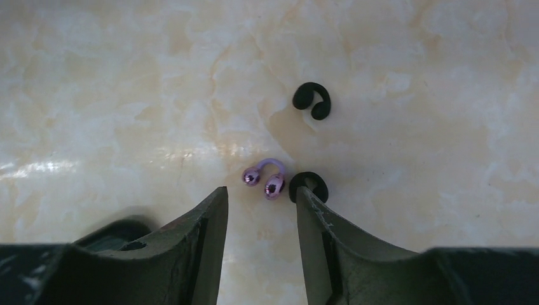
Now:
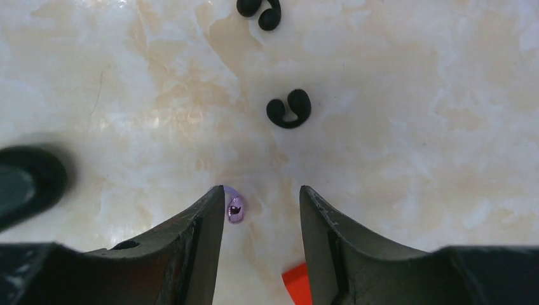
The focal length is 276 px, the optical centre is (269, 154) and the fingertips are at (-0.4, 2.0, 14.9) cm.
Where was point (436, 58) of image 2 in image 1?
[486, 133]
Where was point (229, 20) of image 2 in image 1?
[285, 111]
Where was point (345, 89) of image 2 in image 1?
[393, 165]
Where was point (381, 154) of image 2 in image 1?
[433, 225]
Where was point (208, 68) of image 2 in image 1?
[267, 152]
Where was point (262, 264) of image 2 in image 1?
out of view
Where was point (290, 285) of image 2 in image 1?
out of view
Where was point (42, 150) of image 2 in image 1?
[136, 221]
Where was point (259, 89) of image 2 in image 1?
[311, 168]
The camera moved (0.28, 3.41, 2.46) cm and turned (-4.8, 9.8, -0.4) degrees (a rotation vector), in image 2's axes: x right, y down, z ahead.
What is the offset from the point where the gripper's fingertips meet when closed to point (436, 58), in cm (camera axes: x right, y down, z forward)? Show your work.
Same point in image 1: (486, 133)
Lens distortion: small
Corrected for the turn = (486, 133) rotated by (4.8, -9.8, 0.4) degrees = (420, 114)
Parallax in y = 114 − 58 = 56 px
Pixels from centre = 114 − 154 = -40 px
Depth = (focal length × move down − pixels from centre × move ahead) / parallax = (276 × 3.41 − (-40) × 2.46) / 56 = (941.16 − (-98.4)) / 56 = 1039.56 / 56 = 18.6 cm
Right of the camera = (x − centre x) × depth / focal length = (436 − 269) × 18.6 / 276 = 11.3 cm
Down from the camera = (y − centre y) × depth / focal length = (58 − 154) × 18.6 / 276 = -6.5 cm
From the fingertips = (right, down, depth) − fingertips = (11.3, -6.5, 18.6) − (-0.4, 2.0, 14.9) = (11.7, -8.5, 3.7) cm
If I closed now, would that point be between the fingertips? no
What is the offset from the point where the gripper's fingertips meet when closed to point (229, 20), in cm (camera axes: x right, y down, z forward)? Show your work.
Same point in image 1: (285, 111)
Lens distortion: small
Corrected for the turn = (285, 111) rotated by (4.8, -9.8, 0.4) degrees = (238, 87)
Parallax in y = 87 − 20 = 67 px
Pixels from centre = 87 − 154 = -67 px
Depth = (focal length × move down − pixels from centre × move ahead) / parallax = (276 × 3.41 − (-67) × 2.46) / 67 = (941.16 − (-164.82)) / 67 = 1105.98 / 67 = 16.5 cm
Right of the camera = (x − centre x) × depth / focal length = (229 − 269) × 16.5 / 276 = -2.4 cm
Down from the camera = (y − centre y) × depth / focal length = (20 − 154) × 16.5 / 276 = -8.0 cm
From the fingertips = (right, down, depth) − fingertips = (-2.4, -8.0, 16.5) − (-0.4, 2.0, 14.9) = (-2.0, -10.0, 1.6) cm
If I closed now, would that point be between the fingertips? no
